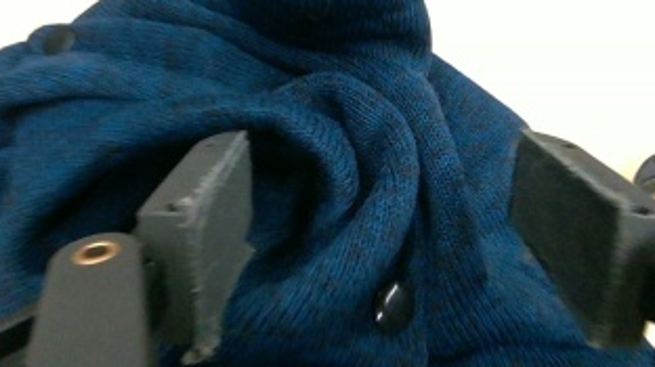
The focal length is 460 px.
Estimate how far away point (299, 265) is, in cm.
10.6
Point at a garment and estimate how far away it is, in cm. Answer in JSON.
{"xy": [318, 93], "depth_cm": 12.0}
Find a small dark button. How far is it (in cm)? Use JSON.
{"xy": [391, 303], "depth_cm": 11.4}
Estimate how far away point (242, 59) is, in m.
0.145
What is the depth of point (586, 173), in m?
0.077
